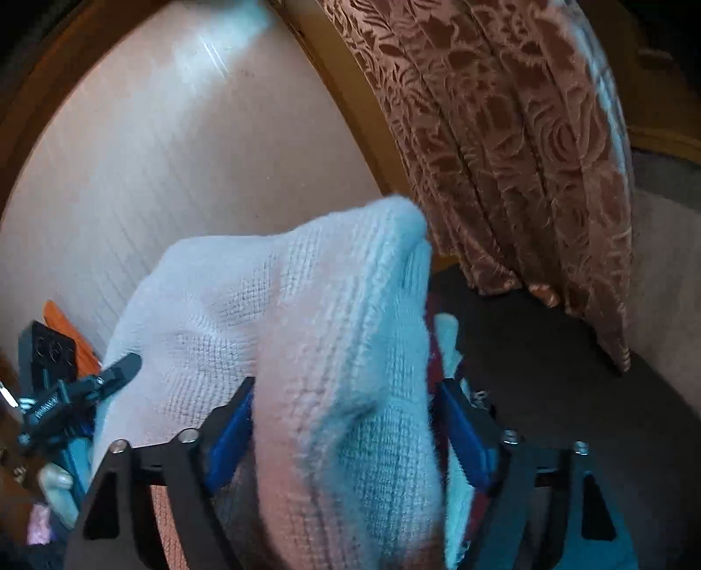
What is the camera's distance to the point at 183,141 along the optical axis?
0.848m

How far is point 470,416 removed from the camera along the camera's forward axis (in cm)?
8.1

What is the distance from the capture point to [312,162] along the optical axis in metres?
1.075

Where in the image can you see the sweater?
(307, 315)

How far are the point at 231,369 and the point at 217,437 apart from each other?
4.9 centimetres

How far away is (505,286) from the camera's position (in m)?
0.495

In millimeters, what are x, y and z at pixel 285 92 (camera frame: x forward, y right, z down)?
(899, -278, -923)

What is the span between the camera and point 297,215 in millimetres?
1189

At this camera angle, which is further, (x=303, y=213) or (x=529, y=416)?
(x=303, y=213)

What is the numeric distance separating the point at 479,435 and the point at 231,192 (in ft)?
4.186

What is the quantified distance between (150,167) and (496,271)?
1.296m

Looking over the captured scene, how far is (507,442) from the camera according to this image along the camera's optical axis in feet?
0.212

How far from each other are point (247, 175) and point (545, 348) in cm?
124.8

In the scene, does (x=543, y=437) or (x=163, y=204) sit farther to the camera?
(x=163, y=204)

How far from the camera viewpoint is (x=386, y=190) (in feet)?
3.797

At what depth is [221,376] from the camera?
113 mm

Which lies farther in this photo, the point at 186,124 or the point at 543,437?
the point at 186,124

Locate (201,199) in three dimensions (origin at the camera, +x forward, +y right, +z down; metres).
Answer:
(0.996, -0.646, -0.452)
